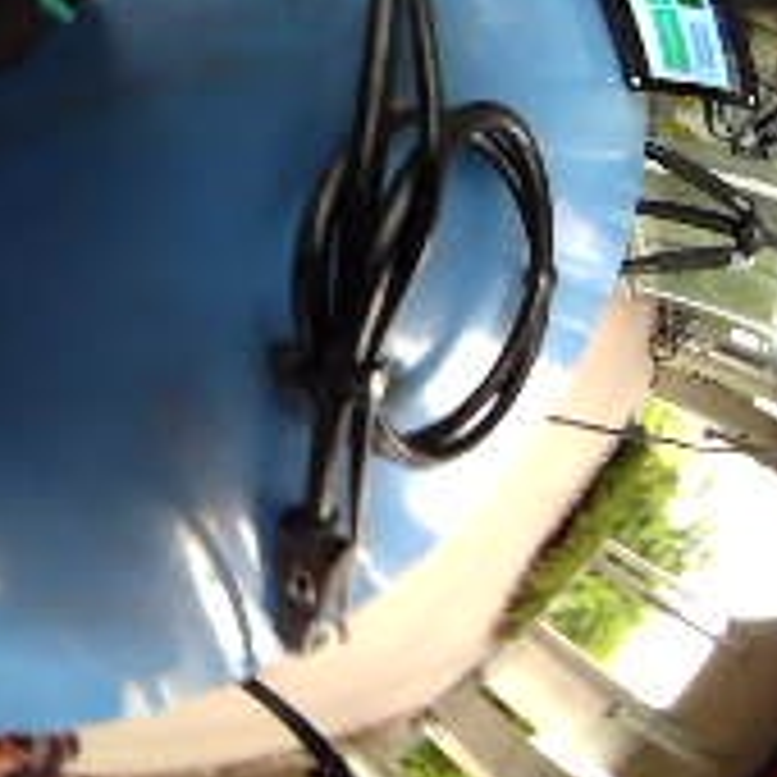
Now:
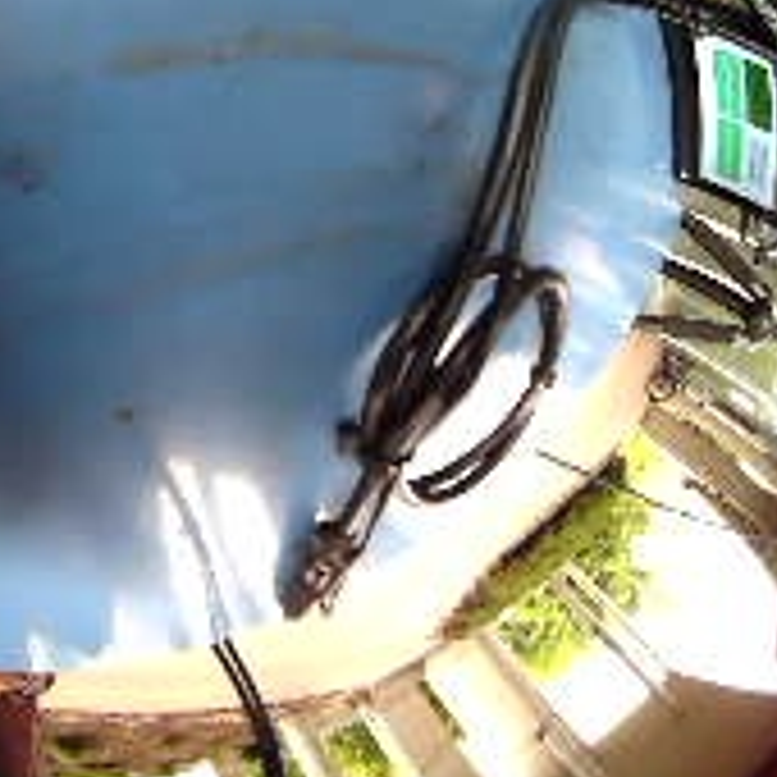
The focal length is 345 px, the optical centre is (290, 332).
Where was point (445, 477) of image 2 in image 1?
[450, 428]
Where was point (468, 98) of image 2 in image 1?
out of view
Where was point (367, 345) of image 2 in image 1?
[288, 230]
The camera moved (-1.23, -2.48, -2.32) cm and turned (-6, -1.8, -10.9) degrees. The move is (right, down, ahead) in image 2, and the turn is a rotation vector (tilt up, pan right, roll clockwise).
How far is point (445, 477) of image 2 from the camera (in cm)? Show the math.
Same point in image 1: (450, 428)
Lens distortion: too large to triangulate
Estimated depth ≈ 11.3 cm
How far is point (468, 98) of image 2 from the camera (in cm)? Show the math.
Same point in image 1: out of view, so can't triangulate
Estimated depth ≈ 5.5 cm
